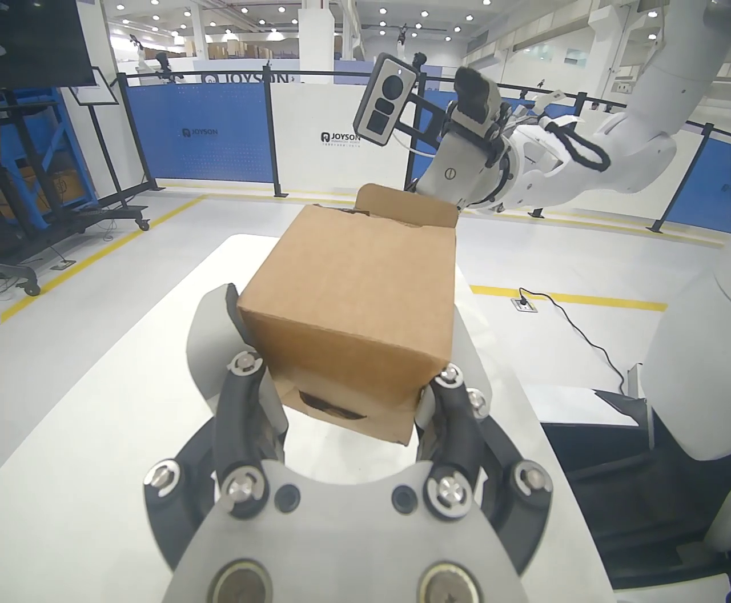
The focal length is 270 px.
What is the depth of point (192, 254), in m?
1.916
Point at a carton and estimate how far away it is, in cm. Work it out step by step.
Location: (354, 297)
Edges: (256, 272), (451, 334)
Size in pixels = √((451 − 256)² + (334 − 272)²) = 205 px
Physical size ≈ 7.5 cm
Depth = focal length × physical size ÷ size in pixels = 270 × 7.5 ÷ 205 = 9.9 cm
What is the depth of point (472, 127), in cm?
18.9
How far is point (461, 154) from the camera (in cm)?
20.3
